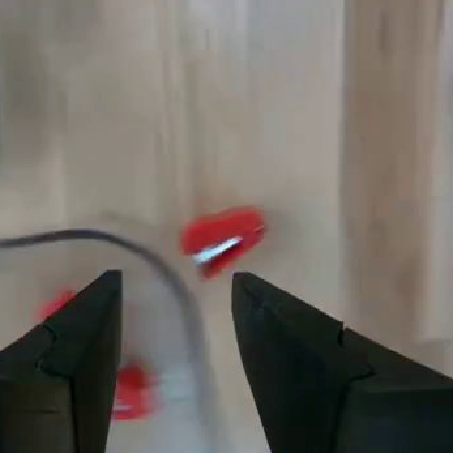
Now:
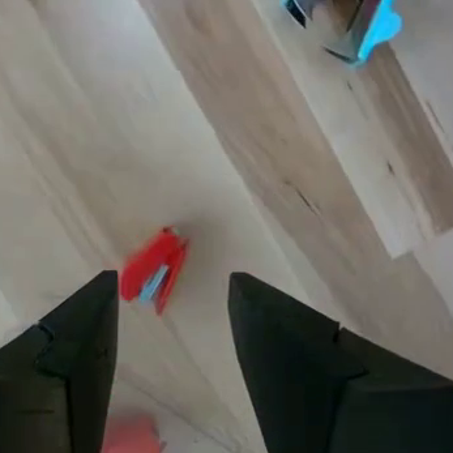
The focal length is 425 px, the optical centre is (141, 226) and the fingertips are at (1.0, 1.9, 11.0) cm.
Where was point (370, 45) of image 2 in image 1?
out of view
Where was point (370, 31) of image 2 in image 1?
out of view
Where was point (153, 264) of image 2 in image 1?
[223, 234]
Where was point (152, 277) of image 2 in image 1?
[217, 245]
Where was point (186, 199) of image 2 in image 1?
[283, 190]
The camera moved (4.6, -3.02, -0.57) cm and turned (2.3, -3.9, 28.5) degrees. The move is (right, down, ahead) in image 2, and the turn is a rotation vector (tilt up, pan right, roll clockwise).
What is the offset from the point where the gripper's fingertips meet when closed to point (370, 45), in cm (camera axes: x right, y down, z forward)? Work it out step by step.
Same point in image 1: out of view, so can't triangulate
Estimated depth ≈ 17.3 cm
Right of the camera ≈ 9.4 cm
Down from the camera ≈ -7.5 cm
Offset = (right, down, depth) − fingertips = (9.4, -7.5, 17.3) − (1.0, 1.9, 11.0) = (8.4, -9.4, 6.3) cm
Would the fingertips close on that exact spot? no
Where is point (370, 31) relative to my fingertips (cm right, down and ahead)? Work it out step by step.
Same point in image 1: out of view, so can't triangulate
Estimated depth ≈ 17.2 cm
Right of the camera ≈ 9.4 cm
Down from the camera ≈ -8.0 cm
Offset = (right, down, depth) − fingertips = (9.4, -8.0, 17.2) − (1.0, 1.9, 11.0) = (8.4, -9.9, 6.2) cm
Would the fingertips close on that exact spot? no
